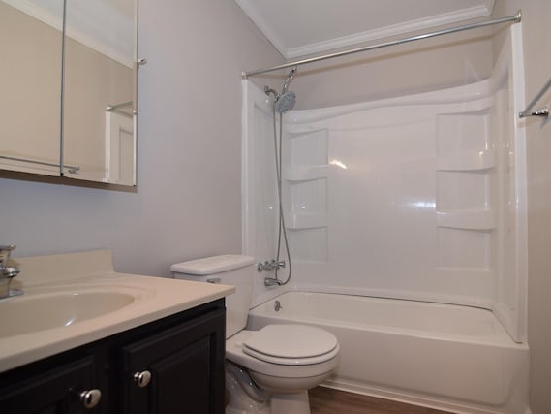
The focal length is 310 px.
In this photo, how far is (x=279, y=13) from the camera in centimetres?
220

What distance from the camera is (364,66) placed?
254 cm

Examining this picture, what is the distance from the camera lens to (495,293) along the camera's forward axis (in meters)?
2.00

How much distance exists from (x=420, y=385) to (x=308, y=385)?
69 centimetres

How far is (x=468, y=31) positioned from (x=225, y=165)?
6.60 ft

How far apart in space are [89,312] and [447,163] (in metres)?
2.30

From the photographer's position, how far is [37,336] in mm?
541

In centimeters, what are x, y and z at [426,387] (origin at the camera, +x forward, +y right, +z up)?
(159, 78, -93)

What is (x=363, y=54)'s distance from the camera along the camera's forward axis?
2540mm

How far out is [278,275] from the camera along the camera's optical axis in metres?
2.51

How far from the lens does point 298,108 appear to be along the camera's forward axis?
279cm

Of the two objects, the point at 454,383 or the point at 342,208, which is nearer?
the point at 454,383

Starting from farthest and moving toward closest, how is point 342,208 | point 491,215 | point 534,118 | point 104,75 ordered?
point 342,208
point 491,215
point 534,118
point 104,75

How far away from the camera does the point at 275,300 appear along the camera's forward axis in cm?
229

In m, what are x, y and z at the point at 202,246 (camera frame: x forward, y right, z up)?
(1.69, -0.39, -0.21)

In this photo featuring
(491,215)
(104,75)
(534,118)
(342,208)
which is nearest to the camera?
(104,75)

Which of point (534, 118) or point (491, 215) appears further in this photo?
point (491, 215)

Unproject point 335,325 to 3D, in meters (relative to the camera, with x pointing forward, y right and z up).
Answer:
(1.76, 0.34, -0.67)

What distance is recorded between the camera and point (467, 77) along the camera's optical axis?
2.23m

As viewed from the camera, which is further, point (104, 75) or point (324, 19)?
point (324, 19)

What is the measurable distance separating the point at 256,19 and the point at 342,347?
223 cm

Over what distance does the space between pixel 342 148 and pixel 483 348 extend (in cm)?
164

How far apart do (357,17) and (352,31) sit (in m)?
0.18
